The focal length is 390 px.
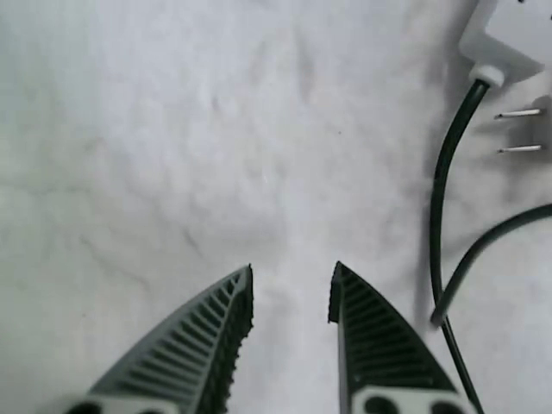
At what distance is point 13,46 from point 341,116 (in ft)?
0.446

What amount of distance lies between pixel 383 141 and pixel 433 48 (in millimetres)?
39

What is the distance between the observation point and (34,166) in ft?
0.523

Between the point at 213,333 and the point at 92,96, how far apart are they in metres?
0.113

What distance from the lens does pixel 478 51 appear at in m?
0.135

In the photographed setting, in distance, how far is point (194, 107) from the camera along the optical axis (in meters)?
0.154

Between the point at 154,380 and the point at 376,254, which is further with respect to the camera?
the point at 376,254

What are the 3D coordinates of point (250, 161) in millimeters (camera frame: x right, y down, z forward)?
(-10, -18, 154)

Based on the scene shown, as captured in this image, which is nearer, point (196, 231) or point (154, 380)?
point (154, 380)

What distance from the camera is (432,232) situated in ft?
0.485

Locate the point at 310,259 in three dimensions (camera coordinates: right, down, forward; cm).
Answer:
(1.3, 2.1, 15.4)

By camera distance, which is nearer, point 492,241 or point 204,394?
point 204,394

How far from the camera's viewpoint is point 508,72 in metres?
0.134

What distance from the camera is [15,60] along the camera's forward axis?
15.8 cm

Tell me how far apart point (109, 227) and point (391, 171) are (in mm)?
115

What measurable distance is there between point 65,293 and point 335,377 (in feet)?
0.378

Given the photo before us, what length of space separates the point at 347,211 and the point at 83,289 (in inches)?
4.41

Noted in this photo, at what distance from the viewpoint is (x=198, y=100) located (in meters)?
0.154

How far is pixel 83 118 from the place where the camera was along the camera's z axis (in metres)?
0.157

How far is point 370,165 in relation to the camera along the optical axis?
151mm

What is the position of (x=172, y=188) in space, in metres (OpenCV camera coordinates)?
(-0.042, -0.008, 0.156)
